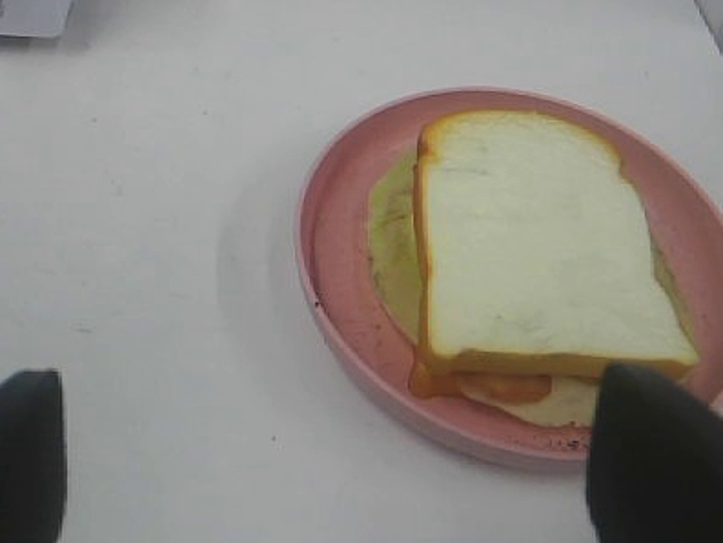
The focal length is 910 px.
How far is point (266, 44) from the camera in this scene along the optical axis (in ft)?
1.761

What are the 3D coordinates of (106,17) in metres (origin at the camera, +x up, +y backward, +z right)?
(0.153, -0.535, -0.154)

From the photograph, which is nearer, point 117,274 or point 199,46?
point 117,274

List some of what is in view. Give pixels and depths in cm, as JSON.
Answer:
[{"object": "sandwich", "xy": [530, 252], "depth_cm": 39.0}, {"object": "pink plate", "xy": [341, 234], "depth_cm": 43.6}]

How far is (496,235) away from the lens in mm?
393

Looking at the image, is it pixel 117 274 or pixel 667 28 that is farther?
pixel 667 28

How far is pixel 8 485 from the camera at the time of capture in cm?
9.9

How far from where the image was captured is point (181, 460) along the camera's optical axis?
1.227 feet

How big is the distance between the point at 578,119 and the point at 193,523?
0.272 metres

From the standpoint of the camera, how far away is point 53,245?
1.410ft

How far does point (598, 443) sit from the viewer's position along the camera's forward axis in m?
0.122

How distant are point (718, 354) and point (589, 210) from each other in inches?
3.29

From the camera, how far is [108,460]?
1.216ft

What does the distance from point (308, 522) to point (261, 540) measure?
0.77 inches

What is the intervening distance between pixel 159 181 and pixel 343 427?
163mm

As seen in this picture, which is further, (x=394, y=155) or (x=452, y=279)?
(x=394, y=155)

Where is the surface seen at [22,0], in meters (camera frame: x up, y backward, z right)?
(0.144, -0.471, -0.180)

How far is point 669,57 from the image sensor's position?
0.573 meters
